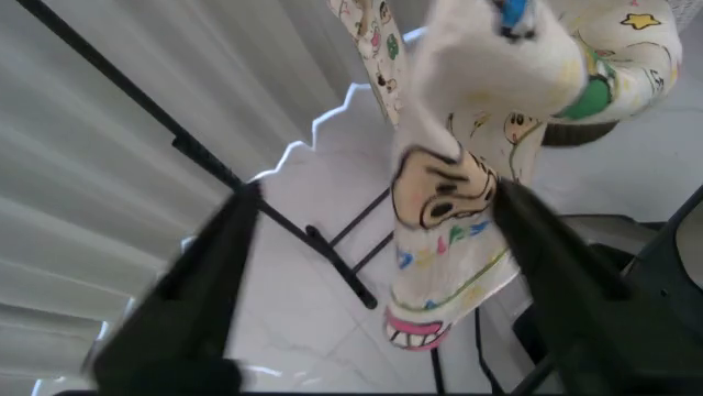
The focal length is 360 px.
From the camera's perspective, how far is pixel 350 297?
3.693ft

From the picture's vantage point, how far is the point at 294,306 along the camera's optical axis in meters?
1.179

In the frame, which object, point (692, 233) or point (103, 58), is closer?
point (692, 233)

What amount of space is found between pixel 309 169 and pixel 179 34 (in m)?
0.648

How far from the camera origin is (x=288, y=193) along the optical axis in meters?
1.434

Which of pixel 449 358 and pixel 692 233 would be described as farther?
pixel 449 358

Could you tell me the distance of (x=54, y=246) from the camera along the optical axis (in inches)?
43.82

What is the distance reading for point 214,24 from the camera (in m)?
1.091

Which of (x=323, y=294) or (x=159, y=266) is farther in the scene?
(x=159, y=266)

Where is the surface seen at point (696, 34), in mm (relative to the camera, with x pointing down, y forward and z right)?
(-530, 1123, 1106)

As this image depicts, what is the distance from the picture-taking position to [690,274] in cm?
26.4

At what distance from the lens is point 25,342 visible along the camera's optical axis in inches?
47.72

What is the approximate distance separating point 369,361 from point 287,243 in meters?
0.515

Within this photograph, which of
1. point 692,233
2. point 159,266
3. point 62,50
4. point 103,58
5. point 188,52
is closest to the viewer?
point 692,233

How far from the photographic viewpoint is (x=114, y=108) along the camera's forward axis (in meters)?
1.042

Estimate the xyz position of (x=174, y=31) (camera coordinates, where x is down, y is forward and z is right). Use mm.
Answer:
(-500, 1035, -517)

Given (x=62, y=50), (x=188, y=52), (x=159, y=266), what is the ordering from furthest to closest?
(x=159, y=266), (x=188, y=52), (x=62, y=50)

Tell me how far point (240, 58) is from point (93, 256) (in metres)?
0.848

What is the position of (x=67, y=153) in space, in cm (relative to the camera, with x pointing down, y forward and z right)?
(-13.8, 101.8, -81.9)

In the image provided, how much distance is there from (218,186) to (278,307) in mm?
541

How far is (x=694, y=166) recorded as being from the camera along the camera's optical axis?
949 millimetres

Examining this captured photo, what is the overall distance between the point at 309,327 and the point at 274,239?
37.4 centimetres

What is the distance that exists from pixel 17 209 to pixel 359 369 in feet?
3.540
